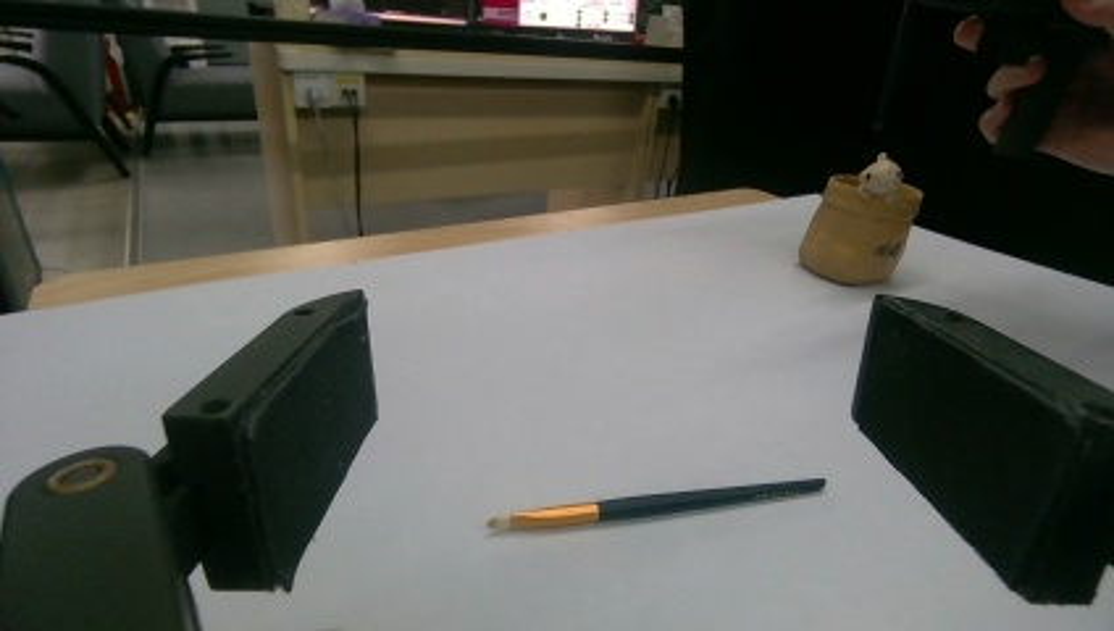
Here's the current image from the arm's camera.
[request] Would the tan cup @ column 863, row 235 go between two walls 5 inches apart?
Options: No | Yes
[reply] Yes
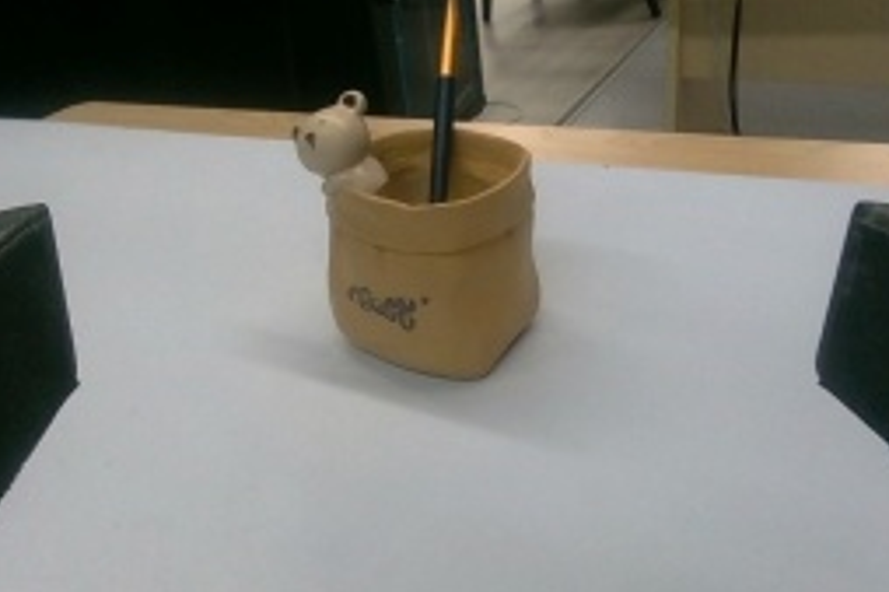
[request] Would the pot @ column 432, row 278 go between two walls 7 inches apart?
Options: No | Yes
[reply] Yes
